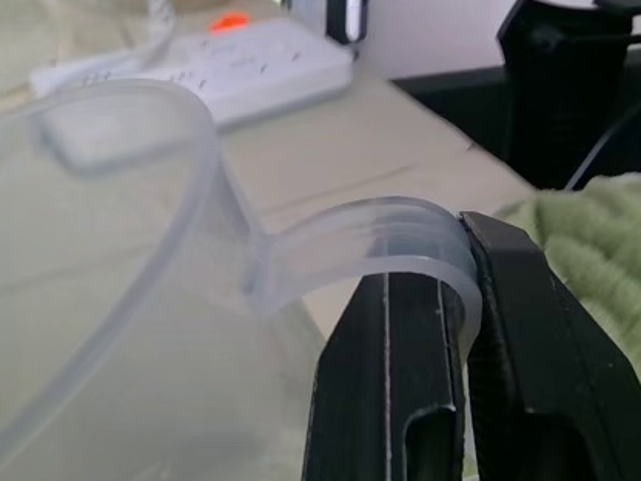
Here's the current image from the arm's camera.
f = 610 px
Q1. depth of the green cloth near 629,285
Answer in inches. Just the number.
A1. 7.4

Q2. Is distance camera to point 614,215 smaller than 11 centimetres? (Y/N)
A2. N

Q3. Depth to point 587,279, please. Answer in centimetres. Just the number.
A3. 20.1

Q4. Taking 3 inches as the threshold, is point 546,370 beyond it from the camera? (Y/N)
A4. N

